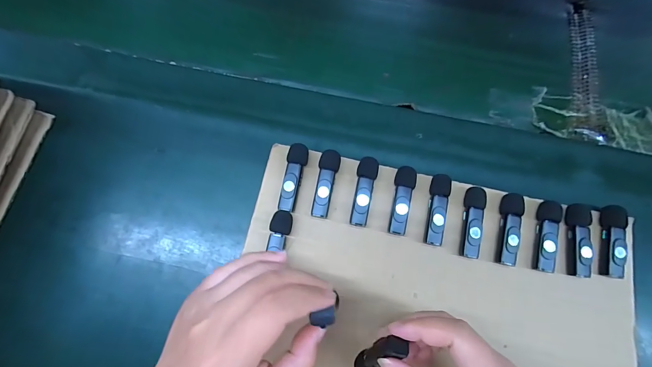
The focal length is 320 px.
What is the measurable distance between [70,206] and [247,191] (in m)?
0.169

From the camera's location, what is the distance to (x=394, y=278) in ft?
0.939

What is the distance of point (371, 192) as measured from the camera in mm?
295

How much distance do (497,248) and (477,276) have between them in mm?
31

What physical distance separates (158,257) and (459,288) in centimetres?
27.2

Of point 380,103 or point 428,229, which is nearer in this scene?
point 428,229

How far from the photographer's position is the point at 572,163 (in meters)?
0.323

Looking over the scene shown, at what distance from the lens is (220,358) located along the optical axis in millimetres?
156

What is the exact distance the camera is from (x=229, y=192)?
1.004ft

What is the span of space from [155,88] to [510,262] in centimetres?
38.8

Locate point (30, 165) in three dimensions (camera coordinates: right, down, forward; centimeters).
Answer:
(-28.6, -1.8, 30.6)

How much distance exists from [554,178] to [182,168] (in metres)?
0.366

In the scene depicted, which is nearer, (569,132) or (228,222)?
(228,222)

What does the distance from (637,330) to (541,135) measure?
0.648 feet

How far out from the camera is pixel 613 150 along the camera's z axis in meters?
0.336

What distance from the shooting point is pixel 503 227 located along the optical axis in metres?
0.288

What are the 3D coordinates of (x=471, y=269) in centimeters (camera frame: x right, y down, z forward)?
(13.2, 7.8, 28.7)

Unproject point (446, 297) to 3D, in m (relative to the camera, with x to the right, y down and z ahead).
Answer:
(0.107, 0.102, 0.283)

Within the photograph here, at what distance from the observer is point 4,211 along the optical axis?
29.6 centimetres

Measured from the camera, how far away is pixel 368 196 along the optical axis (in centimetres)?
28.9
